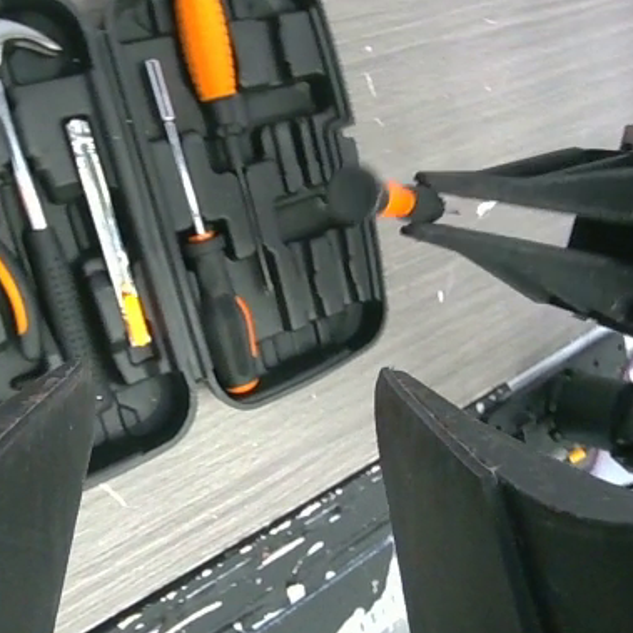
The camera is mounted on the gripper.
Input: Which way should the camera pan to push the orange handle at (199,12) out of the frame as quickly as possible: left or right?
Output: Right
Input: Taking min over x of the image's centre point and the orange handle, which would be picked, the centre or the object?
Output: The object
